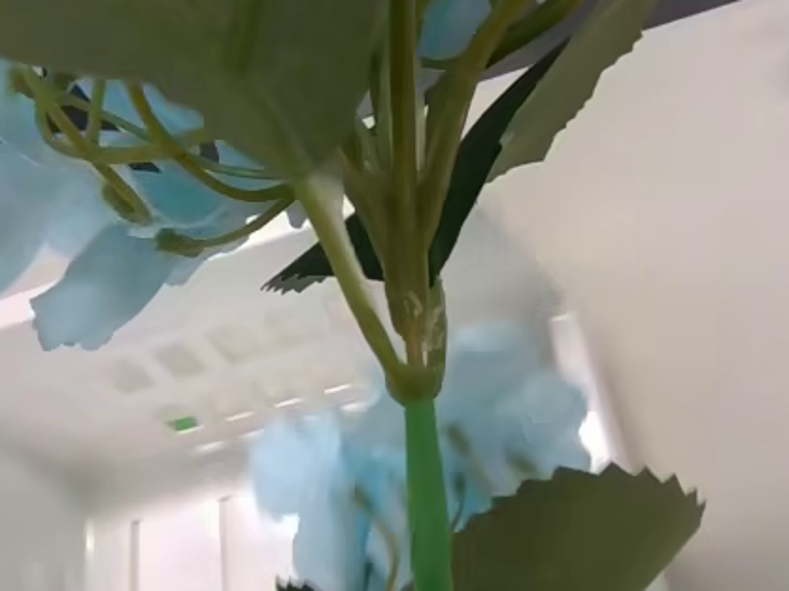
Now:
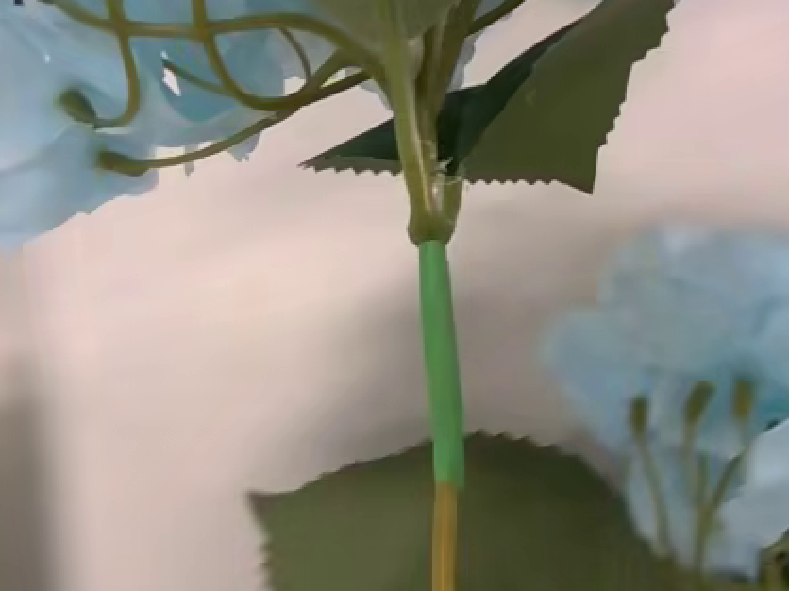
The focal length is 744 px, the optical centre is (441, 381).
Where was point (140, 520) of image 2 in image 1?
[700, 455]
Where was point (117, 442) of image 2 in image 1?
[673, 402]
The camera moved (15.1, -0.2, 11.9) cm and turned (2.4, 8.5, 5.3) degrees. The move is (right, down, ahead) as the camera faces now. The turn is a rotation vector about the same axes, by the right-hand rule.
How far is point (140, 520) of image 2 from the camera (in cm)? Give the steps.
Match in image 1: (700, 455)
Lens distortion: small
With the camera's turn undone = (700, 455) rotated by (-2.4, -8.5, -5.3) degrees = (589, 465)
Shift in x = 589 - 140 = 449 px
Pixels from centre = 589 - 441 = 148 px
Depth = (focal length * move right - pixels from centre * move ahead) / shift = (744 * 15.1 - 148 * 11.9) / 449 = (11234.4 - 1761.2) / 449 = 9473.2 / 449 = 21.1 cm
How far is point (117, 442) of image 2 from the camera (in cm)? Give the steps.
Match in image 1: (673, 402)
Lens distortion: small
With the camera's turn undone = (673, 402) rotated by (-2.4, -8.5, -5.3) degrees = (559, 416)
Shift in x = 559 - 117 = 442 px
Pixels from centre = 559 - 441 = 118 px
Depth = (focal length * move right - pixels from centre * move ahead) / shift = (744 * 15.1 - 118 * 11.9) / 442 = (11234.4 - 1404.2) / 442 = 9830.2 / 442 = 22.2 cm
